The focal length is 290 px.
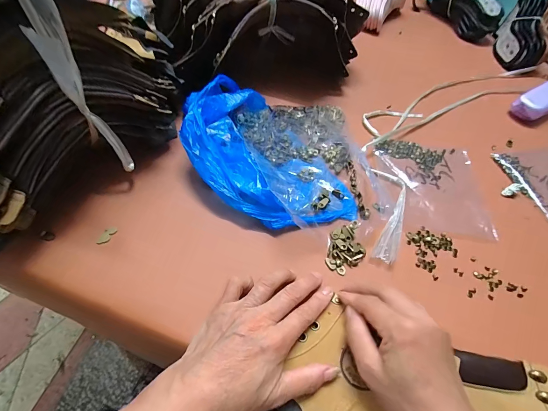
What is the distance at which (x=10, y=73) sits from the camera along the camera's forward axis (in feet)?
0.812

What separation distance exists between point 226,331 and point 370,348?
11.8cm

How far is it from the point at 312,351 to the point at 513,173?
1.238 ft

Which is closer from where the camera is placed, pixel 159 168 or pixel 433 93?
pixel 159 168

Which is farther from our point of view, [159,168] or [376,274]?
[159,168]

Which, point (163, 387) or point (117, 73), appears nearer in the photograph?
point (163, 387)

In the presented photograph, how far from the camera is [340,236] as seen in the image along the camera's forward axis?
334mm

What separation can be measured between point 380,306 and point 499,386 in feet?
0.458

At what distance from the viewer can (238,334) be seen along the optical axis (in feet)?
0.776

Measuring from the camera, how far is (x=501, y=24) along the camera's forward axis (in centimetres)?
62.2

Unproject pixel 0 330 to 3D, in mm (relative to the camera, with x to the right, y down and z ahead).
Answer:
(-932, 427, 996)

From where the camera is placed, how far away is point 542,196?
402mm

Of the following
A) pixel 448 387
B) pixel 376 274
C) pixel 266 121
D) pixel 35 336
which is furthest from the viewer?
pixel 35 336

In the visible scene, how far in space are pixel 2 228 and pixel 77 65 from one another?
6.65 inches

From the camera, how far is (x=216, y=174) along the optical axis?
1.090 ft

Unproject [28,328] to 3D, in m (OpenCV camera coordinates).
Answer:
(-0.849, 0.426, 1.013)

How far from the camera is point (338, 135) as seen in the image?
0.437 metres

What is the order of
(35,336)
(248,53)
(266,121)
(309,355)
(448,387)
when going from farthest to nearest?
(35,336)
(248,53)
(266,121)
(309,355)
(448,387)

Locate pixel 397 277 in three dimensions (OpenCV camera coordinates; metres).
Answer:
(0.133, 0.078, 0.316)

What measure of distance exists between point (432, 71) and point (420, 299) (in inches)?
26.18

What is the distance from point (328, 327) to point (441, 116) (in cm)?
40.1

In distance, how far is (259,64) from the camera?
504 mm

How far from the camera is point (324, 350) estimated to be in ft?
0.867
